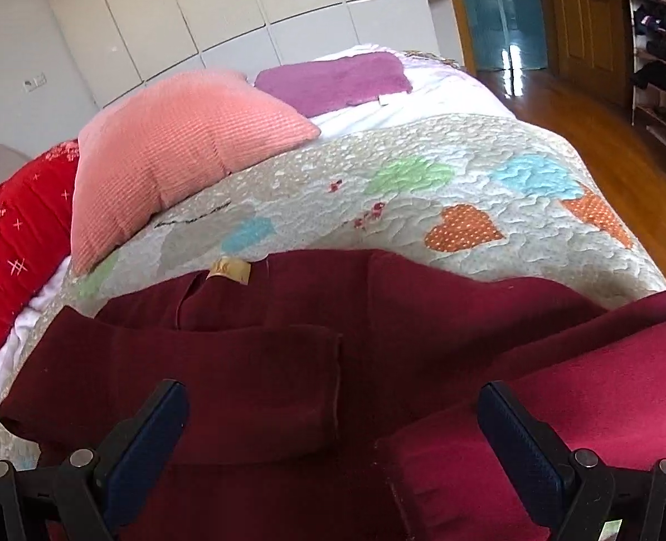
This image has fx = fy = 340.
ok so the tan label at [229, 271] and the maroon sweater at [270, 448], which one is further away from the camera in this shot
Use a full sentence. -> Of the tan label at [229, 271] and the maroon sweater at [270, 448], the camera is farther from the tan label.
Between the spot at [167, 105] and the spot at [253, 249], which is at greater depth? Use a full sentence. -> Looking at the spot at [167, 105] and the spot at [253, 249], the one further back is the spot at [167, 105].
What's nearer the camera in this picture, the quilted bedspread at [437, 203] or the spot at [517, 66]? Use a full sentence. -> In this photo, of the quilted bedspread at [437, 203] and the spot at [517, 66], the one closer to the camera is the quilted bedspread at [437, 203].
